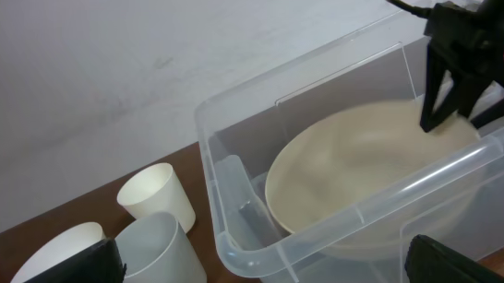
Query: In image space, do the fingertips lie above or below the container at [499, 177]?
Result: The fingertips appear below the container at [499, 177] in the picture.
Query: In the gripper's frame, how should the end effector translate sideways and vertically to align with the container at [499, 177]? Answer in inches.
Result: The gripper should go 6.2 in to the right and 1.4 in down.
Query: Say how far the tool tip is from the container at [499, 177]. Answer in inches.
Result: Estimated at 7.6 in.
